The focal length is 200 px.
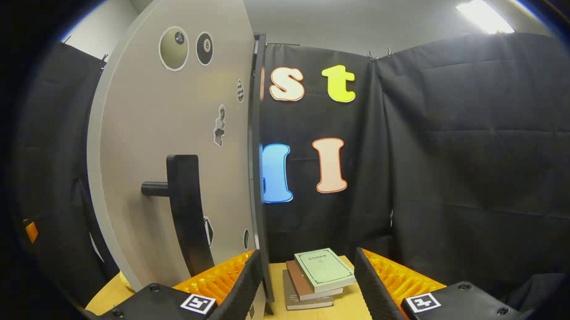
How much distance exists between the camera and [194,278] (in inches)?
3.59

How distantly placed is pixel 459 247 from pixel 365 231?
18.86 inches

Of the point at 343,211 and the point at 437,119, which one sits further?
the point at 343,211

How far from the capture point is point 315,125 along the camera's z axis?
86.2cm

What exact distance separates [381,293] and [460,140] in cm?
78.2

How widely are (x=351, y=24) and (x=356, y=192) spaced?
3.891ft

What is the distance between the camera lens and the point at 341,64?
35.88 inches

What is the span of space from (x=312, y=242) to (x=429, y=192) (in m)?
0.579

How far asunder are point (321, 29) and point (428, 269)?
5.043ft

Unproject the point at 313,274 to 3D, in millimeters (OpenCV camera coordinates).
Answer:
(81, 407, 513)

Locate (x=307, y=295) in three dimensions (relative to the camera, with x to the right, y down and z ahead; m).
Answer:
(0.054, 0.452, 0.446)

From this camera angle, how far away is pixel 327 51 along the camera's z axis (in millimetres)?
910

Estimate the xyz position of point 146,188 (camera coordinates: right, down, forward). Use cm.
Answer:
(-10.3, 2.1, 11.7)

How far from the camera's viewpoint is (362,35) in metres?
0.932

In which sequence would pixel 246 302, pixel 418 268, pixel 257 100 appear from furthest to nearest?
pixel 418 268 → pixel 257 100 → pixel 246 302

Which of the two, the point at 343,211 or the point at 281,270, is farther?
the point at 343,211

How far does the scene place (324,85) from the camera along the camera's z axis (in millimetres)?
886

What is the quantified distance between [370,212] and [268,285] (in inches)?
25.94

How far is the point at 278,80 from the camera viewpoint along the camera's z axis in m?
0.844

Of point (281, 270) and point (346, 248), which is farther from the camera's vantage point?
point (346, 248)

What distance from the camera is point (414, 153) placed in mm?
720

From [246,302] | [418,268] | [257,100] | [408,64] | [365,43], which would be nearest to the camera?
[246,302]

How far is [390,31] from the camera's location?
90.1 centimetres
